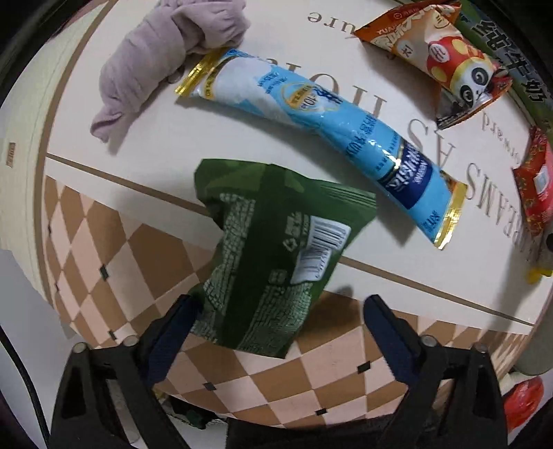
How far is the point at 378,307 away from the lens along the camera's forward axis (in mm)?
84

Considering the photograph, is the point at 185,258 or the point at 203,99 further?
the point at 185,258

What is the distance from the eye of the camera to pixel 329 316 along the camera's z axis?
4.34 inches

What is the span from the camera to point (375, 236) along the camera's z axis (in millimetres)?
97

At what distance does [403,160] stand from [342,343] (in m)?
0.106

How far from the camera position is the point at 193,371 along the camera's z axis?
0.420ft

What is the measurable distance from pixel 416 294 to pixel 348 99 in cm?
11.4

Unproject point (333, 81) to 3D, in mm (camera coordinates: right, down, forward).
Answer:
(27, -74, 80)

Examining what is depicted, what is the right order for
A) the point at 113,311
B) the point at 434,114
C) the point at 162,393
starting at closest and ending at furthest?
the point at 434,114 < the point at 113,311 < the point at 162,393

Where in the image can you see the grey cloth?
(162, 59)

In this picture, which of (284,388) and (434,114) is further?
(284,388)

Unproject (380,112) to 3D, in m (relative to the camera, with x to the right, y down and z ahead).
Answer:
(0.050, -0.060, 0.082)

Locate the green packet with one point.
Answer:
(273, 252)

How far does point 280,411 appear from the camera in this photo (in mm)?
138

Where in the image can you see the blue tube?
(337,124)

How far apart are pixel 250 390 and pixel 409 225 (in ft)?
0.516

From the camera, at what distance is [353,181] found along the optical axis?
3.66 inches

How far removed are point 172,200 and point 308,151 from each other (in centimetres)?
7.1

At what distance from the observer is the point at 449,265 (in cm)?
9.8

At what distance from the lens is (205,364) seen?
0.125 meters
